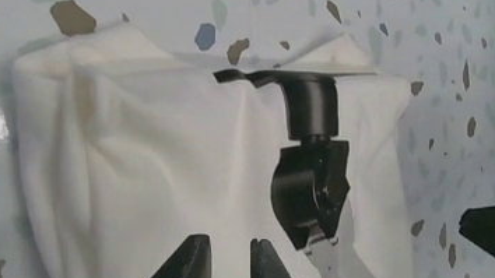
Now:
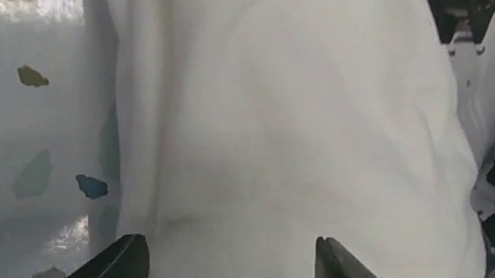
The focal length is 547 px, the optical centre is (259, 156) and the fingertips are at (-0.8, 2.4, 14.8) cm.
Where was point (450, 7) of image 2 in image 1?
[301, 222]
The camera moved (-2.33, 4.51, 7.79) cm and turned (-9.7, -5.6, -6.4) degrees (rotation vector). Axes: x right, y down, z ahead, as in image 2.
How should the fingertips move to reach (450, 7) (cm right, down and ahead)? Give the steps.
Match in image 1: (301, 222)
Lens distortion: small
With the camera's turn undone = (301, 222) rotated by (9.7, 5.6, 6.4) degrees = (352, 137)
Disparity in y = 137 - 7 = 130 px
Pixels from centre = 137 - 156 = -19 px
Depth = (focal length * move down - pixels from centre * move ahead) / disparity = (547 * 4.51 - (-19) * 7.79) / 130 = (2466.97 - (-148.01)) / 130 = 2614.98 / 130 = 20.1 cm
Right of the camera = (x - centre x) * depth / focal length = (450 - 259) * 20.1 / 547 = 7.0 cm
Down from the camera = (y - centre y) * depth / focal length = (7 - 156) * 20.1 / 547 = -5.5 cm
From the fingertips = (right, down, depth) - fingertips = (7.0, -5.5, 20.1) - (-0.8, 2.4, 14.8) = (7.8, -7.9, 5.3) cm
Between the fingers? no
